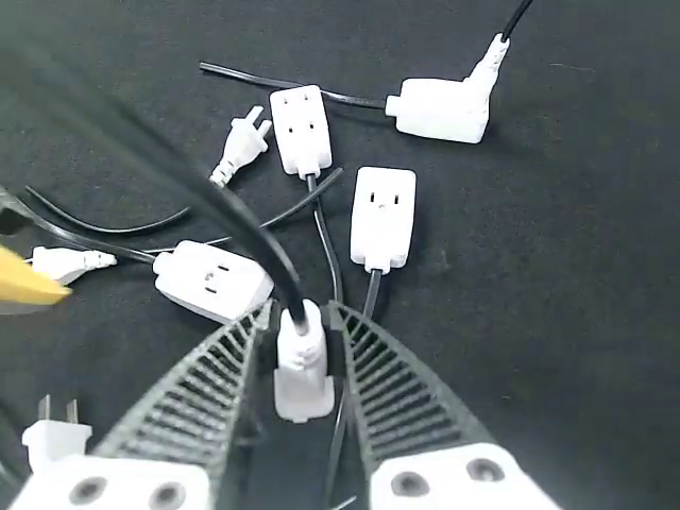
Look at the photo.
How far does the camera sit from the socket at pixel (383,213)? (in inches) Roughly 9.2 inches.
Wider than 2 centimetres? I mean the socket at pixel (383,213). Yes.
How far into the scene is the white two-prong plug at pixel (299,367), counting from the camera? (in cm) Roughly 11.8 centimetres.
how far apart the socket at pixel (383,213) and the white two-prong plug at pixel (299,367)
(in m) Roughly 0.128 metres.
